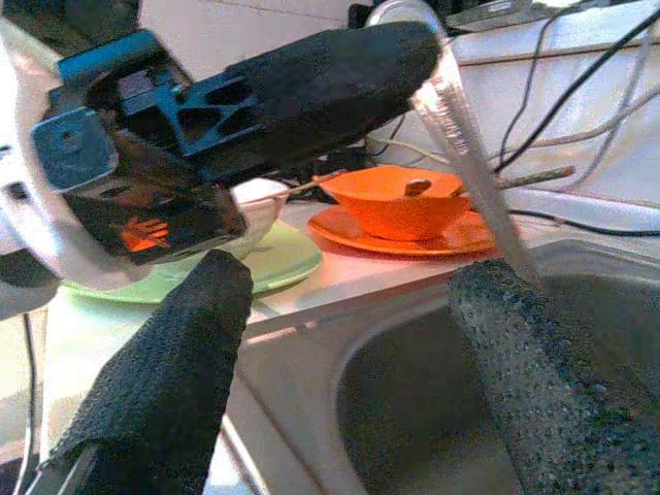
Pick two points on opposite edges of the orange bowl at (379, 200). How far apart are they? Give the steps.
Physical size ≈ 13.4 cm
Opposite edges: (330, 194), (464, 212)
Apparent size = √((464 − 330)² + (212 − 194)²) = 135 px
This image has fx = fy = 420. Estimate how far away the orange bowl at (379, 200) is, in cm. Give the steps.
Distance = focal length × physical size ÷ apparent size = 420 × 13.4 ÷ 135 = 41.7 cm
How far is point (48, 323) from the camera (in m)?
0.26
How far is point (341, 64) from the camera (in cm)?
11.4
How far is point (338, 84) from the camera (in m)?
0.11
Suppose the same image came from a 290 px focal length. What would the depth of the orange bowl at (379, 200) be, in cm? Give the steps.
Distance = focal length × physical size ÷ apparent size = 290 × 13.4 ÷ 135 = 28.8 cm
